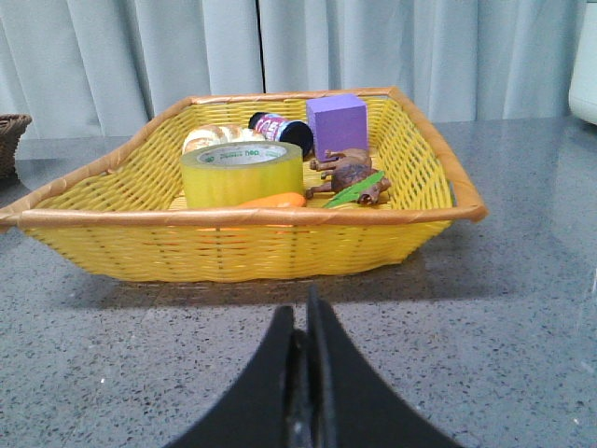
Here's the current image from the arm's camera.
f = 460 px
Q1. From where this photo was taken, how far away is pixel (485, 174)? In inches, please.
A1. 20in.

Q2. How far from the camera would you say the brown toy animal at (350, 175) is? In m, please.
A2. 0.42m.

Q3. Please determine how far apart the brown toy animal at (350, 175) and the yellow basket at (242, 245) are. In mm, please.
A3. 164mm.

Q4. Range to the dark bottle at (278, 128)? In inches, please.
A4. 21in.

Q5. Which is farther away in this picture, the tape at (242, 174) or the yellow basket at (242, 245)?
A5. The tape.

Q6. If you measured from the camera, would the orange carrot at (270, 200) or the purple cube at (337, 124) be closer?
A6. The orange carrot.

